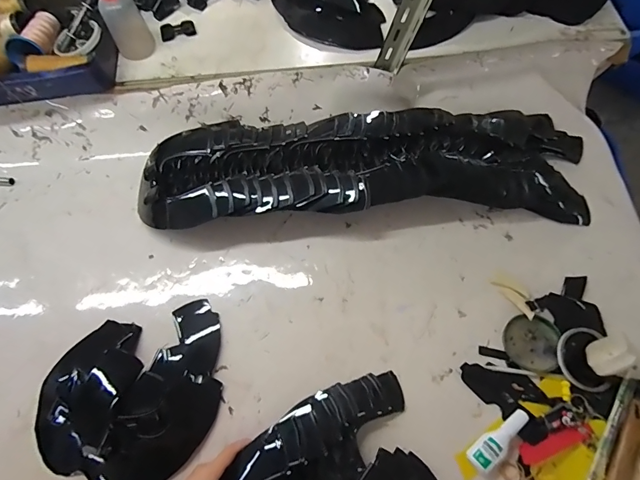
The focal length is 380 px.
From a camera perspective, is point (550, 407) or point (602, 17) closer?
point (550, 407)

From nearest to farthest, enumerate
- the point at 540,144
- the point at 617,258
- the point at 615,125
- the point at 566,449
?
1. the point at 566,449
2. the point at 617,258
3. the point at 540,144
4. the point at 615,125

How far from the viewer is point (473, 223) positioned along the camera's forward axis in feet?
2.07

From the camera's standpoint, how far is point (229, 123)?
0.64 meters

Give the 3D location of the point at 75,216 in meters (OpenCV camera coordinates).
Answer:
(-0.441, -0.043, 0.676)

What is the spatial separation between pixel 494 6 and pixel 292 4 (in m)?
0.37

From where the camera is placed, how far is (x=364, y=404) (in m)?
0.51

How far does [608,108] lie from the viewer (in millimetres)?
1523

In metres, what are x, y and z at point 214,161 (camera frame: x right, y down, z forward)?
(-0.177, -0.131, 0.633)

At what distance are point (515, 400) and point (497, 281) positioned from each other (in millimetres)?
169

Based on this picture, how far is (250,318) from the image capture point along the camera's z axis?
582mm

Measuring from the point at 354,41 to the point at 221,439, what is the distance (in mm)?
700

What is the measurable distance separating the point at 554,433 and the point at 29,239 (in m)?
0.88

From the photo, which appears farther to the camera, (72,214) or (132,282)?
(72,214)

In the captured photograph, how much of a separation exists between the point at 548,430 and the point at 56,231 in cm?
83.0

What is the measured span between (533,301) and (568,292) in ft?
0.19

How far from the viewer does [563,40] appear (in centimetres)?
67.0

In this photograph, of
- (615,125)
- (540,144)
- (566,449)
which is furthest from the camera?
(615,125)

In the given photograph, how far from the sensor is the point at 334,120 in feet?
2.12

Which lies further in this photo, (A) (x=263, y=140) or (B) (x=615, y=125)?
(B) (x=615, y=125)

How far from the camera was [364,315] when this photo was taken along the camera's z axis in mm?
575

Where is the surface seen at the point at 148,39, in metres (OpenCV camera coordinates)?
(-0.313, -0.366, 0.687)

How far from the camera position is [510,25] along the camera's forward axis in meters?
0.69
